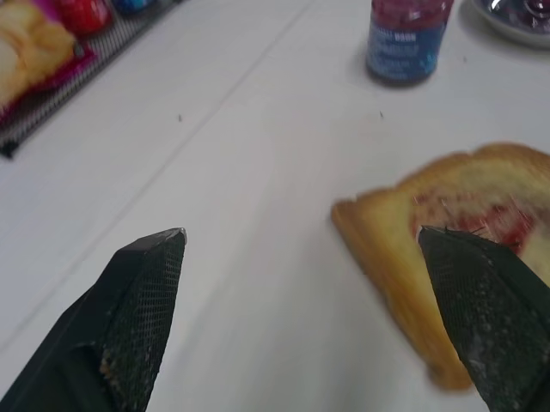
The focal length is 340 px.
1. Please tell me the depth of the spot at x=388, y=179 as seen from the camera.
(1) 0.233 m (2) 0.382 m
(1) 0.233 m
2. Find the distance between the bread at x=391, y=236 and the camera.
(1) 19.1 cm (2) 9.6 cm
(1) 19.1 cm
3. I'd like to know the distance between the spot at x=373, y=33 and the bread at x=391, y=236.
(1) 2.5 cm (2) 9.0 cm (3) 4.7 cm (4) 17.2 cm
(4) 17.2 cm
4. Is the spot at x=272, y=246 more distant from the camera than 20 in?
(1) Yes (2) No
(2) No
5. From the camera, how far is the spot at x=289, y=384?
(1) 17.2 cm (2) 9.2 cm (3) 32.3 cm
(1) 17.2 cm
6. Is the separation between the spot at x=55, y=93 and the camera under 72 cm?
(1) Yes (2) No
(1) Yes
